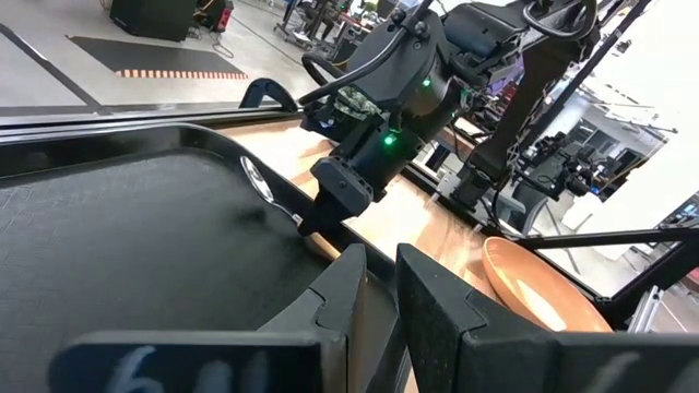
[request] If the gripper needs to retreat from the spoon seen at (260,186), does it go left or right from the camera's viewpoint?
[reply] right
[request] If this photo were rotated 90 degrees counterclockwise, would the tray seen at (146,243) end up nearer the top or bottom?
[reply] bottom
